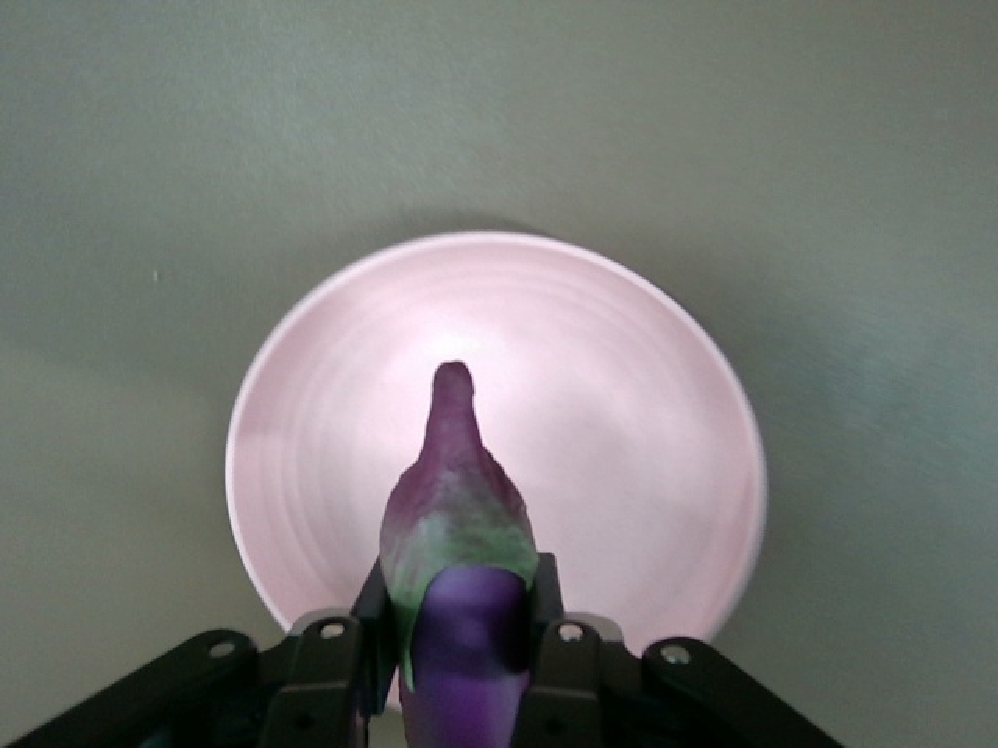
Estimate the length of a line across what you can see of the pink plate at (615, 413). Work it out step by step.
Actual span ≈ 19.2 cm
Opposite edges: (232, 419), (761, 454)
Span in pixels = √((761 − 232)² + (454 − 419)²) = 530 px
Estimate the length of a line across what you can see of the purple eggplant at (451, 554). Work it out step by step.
Actual span ≈ 3.5 cm
Opposite edges: (381, 554), (537, 554)
Span in pixels = 537 − 381 = 156 px
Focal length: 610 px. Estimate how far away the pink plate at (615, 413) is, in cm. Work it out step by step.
Depth = focal length × actual span / span in pixels = 610 × 19.2 / 530 = 22.1 cm
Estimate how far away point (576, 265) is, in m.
0.21
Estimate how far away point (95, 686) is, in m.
0.29
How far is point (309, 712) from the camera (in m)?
0.09
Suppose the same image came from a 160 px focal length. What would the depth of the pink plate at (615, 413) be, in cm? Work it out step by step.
Depth = focal length × actual span / span in pixels = 160 × 19.2 / 530 = 5.8 cm
